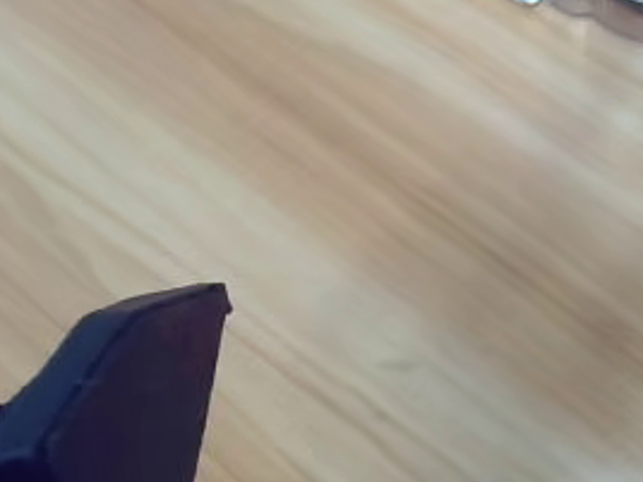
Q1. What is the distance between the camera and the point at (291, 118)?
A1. The point at (291, 118) sits about 31.6 centimetres away.

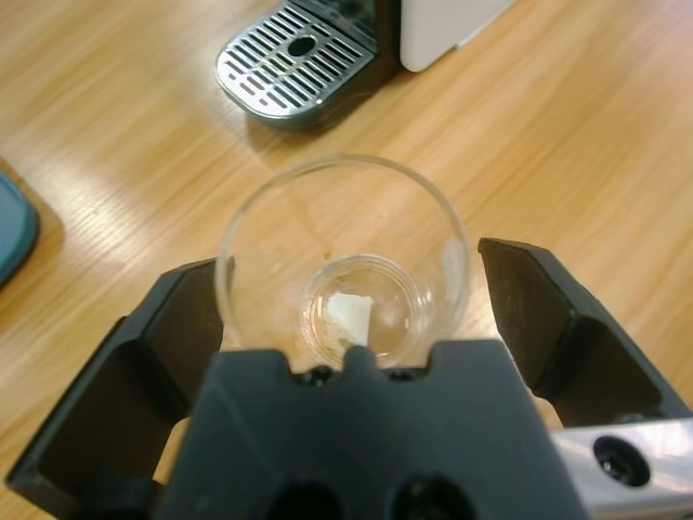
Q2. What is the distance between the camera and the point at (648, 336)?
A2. The point at (648, 336) sits about 15.3 centimetres away.

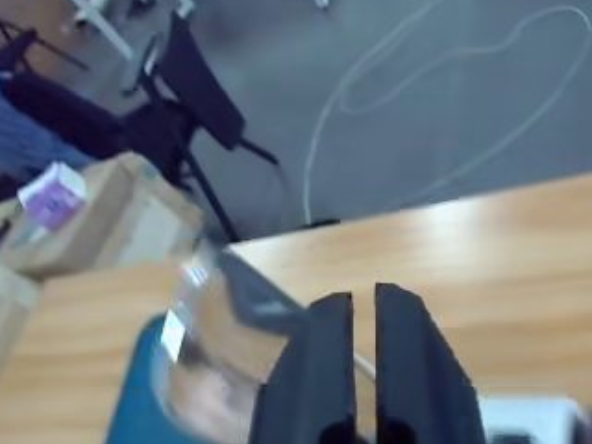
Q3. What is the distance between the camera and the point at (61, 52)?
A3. The point at (61, 52) sits about 481.4 centimetres away.

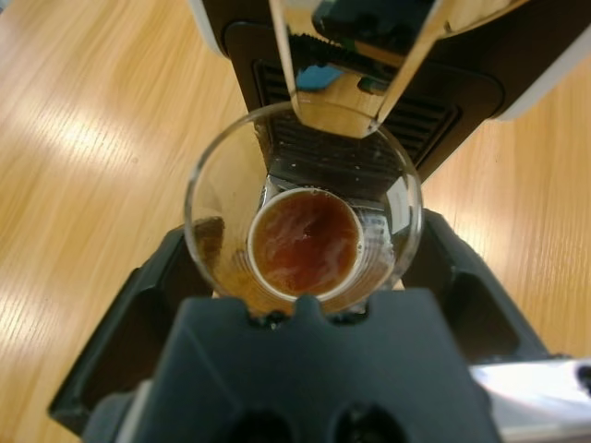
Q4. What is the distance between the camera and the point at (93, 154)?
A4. The point at (93, 154) sits about 21.0 centimetres away.

